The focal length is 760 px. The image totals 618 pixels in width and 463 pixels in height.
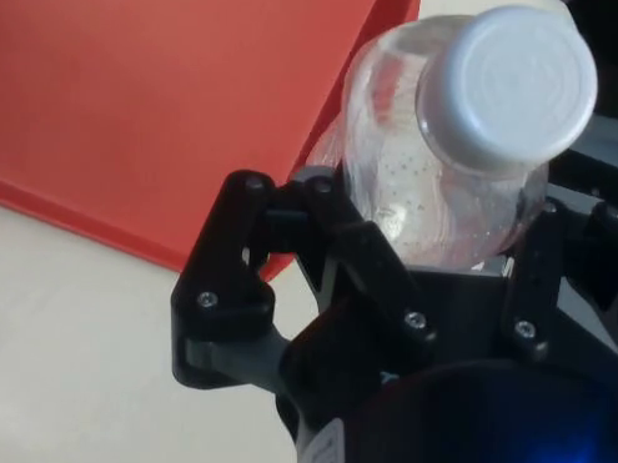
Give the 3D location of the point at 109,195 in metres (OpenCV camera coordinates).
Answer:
(-0.114, -0.021, 0.440)

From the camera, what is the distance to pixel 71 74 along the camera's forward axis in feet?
1.34

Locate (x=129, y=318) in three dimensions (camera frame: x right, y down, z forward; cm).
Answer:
(-11.2, 5.5, 47.4)

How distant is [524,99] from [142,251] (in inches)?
12.93

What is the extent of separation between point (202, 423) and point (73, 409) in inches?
4.04

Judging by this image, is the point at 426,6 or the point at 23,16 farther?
the point at 426,6

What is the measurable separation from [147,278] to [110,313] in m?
0.03

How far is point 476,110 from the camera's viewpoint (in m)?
0.16

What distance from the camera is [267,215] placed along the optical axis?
7.33 inches

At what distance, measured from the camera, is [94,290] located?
453mm

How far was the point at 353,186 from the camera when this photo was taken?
183 millimetres

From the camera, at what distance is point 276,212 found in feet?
0.61

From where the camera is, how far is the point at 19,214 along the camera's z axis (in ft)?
1.34

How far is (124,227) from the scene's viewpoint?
0.45 meters

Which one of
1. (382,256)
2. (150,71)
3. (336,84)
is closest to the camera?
(382,256)

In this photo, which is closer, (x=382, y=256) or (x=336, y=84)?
(x=382, y=256)

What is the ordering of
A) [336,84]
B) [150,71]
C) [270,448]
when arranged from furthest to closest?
[270,448] > [336,84] > [150,71]

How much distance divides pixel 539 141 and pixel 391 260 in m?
0.04

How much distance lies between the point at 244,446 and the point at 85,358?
16.3cm

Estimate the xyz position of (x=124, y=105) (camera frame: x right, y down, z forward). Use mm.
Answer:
(-103, -70, 430)

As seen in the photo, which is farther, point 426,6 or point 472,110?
point 426,6

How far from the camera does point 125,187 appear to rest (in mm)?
445

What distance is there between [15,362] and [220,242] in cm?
31.0
